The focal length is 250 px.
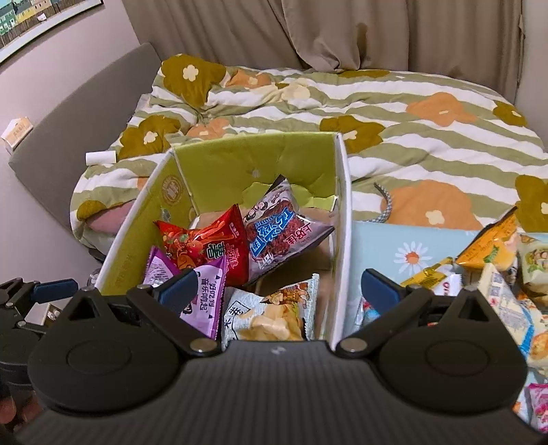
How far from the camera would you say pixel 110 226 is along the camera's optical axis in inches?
28.73

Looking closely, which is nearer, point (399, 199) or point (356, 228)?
point (356, 228)

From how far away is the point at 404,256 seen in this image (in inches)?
12.06

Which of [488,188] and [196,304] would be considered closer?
[196,304]

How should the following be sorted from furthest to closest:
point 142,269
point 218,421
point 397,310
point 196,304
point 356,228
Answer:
point 356,228, point 142,269, point 196,304, point 397,310, point 218,421

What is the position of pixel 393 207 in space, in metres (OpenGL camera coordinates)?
(0.278, 0.011, -0.568)

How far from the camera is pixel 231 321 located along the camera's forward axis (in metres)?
0.23

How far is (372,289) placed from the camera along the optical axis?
11.5 centimetres

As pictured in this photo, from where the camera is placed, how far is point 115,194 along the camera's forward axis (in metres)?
0.71

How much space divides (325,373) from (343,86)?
3.559 ft

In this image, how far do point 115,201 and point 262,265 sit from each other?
681 millimetres

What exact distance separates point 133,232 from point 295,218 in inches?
7.81

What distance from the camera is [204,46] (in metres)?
1.22

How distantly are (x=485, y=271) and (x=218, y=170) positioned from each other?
1.194 feet

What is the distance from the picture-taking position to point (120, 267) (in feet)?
0.84

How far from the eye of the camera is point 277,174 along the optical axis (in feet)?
1.18

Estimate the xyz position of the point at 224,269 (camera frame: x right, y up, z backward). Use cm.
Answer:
(-5.6, -6.2, -26.5)

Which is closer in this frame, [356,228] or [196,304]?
[196,304]

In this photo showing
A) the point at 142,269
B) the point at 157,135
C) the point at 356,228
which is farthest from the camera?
the point at 157,135

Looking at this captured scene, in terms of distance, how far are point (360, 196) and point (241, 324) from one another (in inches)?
19.18

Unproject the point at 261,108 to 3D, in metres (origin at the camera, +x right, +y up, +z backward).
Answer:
(-0.064, 0.411, -0.951)

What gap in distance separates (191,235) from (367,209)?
1.432 ft

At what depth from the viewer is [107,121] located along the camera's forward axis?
3.217 ft
